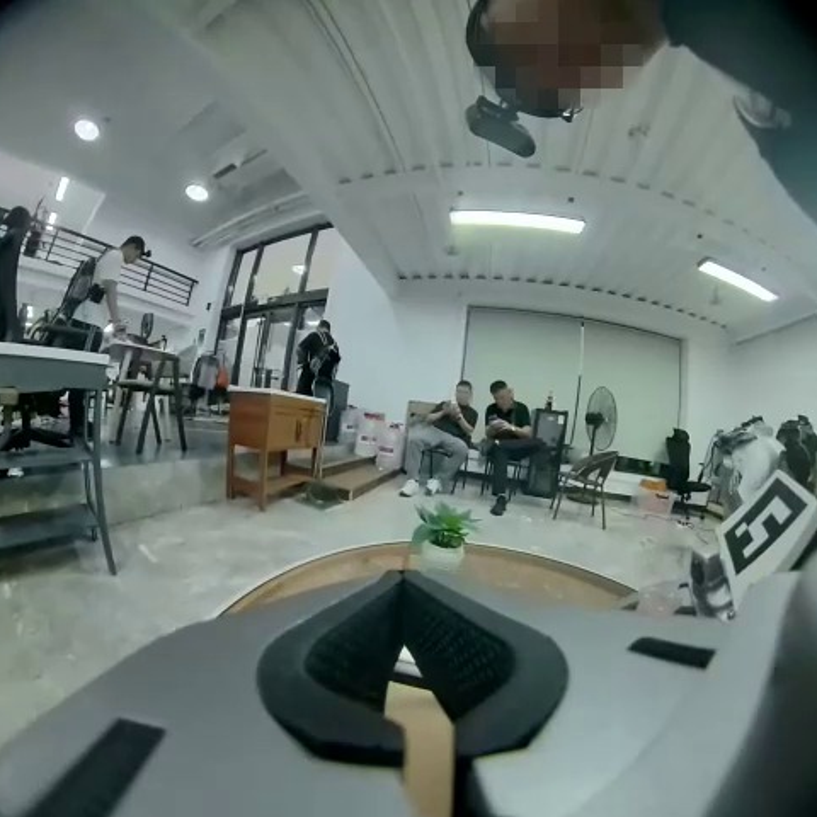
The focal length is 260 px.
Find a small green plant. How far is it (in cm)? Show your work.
Location: (445, 528)
Opposite edges: (443, 546), (447, 505)
Size in pixels = √((447 - 443)² + (546 - 505)²) = 41 px
Physical size ≈ 6.2 cm
Distance from the camera = focal length × physical size / size in pixels = 260 × 6.2 / 41 = 39.3 cm
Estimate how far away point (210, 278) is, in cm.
520.4
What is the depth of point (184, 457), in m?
1.333
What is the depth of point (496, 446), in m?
2.315
